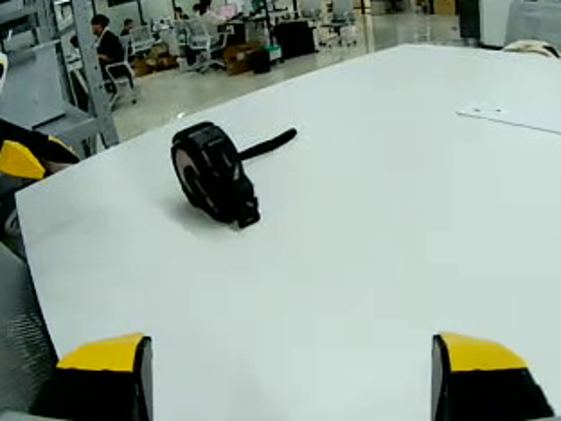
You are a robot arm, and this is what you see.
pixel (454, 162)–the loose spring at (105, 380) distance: no loose spring in view
